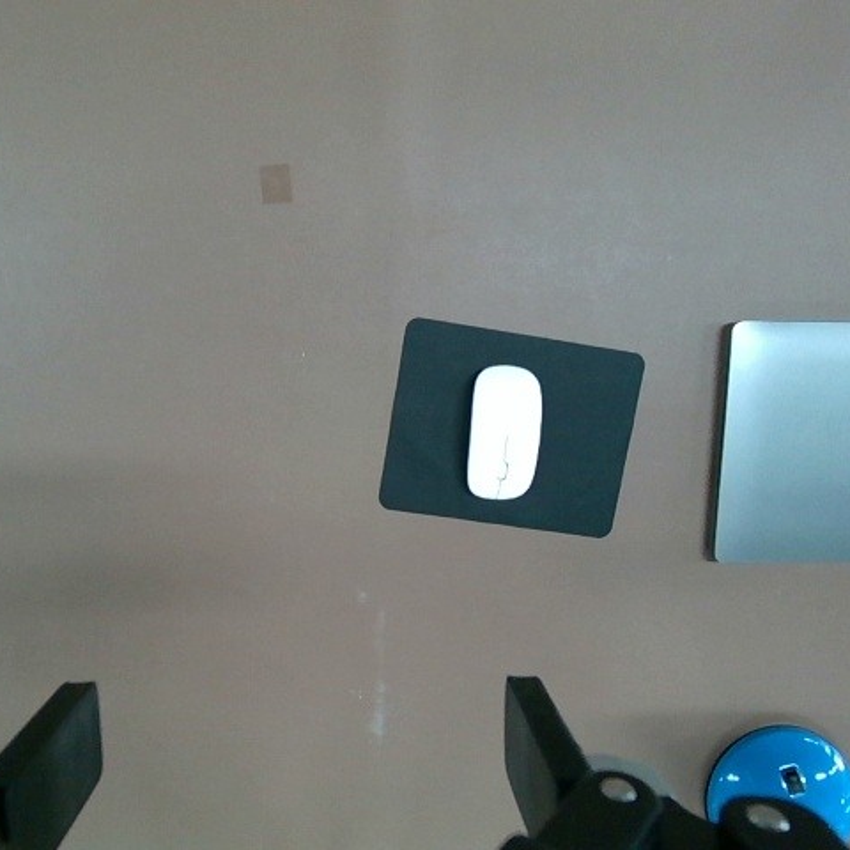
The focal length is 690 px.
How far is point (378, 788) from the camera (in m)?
0.62
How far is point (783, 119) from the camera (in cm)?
56.0
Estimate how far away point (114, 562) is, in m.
0.58
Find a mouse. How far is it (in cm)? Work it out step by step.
Position in the image: (505, 434)
Endpoints: (499, 500), (511, 364)
Apparent span = √((511 − 499)² + (500 − 364)²) = 137 px
Real span ≈ 11.4 cm
Depth = focal length × real span ÷ apparent span = 690 × 11.4 ÷ 137 = 57.4 cm
